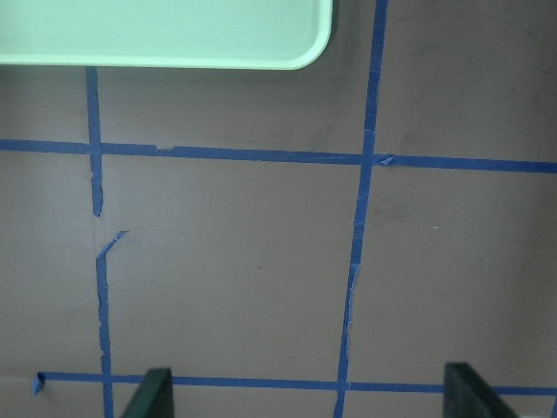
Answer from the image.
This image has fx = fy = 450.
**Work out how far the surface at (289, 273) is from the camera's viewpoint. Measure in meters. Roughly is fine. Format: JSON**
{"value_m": 0.43}

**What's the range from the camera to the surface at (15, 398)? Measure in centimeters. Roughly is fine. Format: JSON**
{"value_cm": 46}

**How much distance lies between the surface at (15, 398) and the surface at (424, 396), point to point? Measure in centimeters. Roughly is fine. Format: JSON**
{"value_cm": 43}

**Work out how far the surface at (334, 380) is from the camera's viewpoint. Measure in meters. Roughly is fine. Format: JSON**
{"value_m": 0.46}

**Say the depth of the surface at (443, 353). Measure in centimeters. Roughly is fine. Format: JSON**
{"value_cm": 46}

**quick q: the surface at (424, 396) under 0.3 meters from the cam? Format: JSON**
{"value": false}

